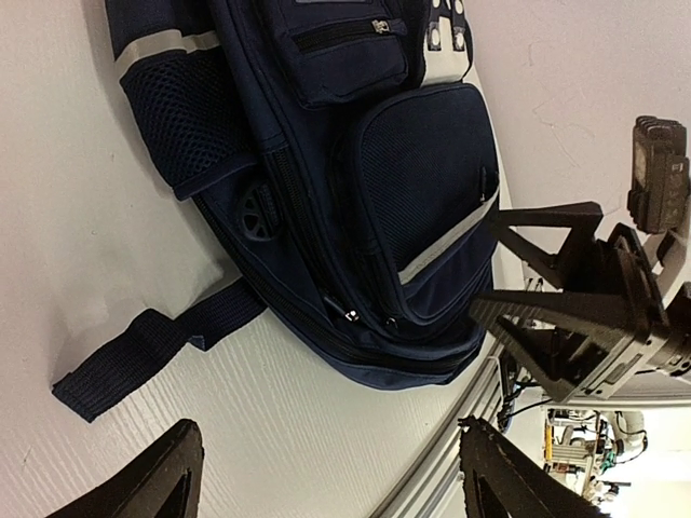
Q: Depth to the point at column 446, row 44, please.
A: 28.0 centimetres
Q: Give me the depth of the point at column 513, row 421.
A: 56.4 centimetres
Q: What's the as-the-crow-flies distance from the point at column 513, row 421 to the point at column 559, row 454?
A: 259.8 centimetres
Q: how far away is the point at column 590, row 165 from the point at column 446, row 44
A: 46.8 centimetres
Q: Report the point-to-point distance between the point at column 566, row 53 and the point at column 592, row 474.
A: 287.7 centimetres
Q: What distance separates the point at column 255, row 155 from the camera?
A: 18.1 centimetres
